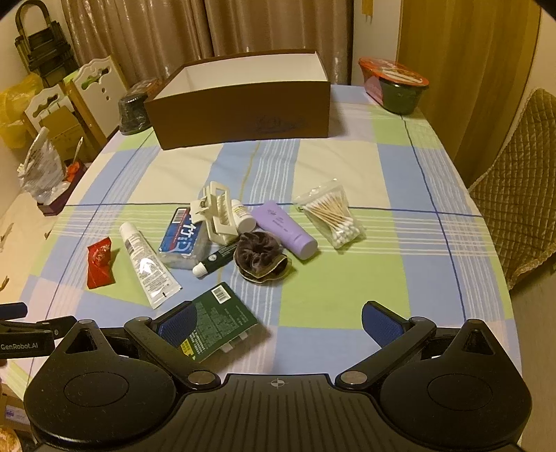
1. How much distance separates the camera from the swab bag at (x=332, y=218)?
30.8 centimeters.
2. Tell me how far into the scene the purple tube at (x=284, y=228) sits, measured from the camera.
30.2 centimeters.
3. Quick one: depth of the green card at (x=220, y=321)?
23.4 centimeters.
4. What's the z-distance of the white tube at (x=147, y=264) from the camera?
29.6 centimeters.
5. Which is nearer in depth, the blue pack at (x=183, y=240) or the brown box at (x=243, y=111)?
The blue pack.
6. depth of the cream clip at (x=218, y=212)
31.4 centimeters.
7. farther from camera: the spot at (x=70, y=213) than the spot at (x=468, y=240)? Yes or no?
Yes.
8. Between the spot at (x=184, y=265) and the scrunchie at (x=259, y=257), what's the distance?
9.8 centimeters.
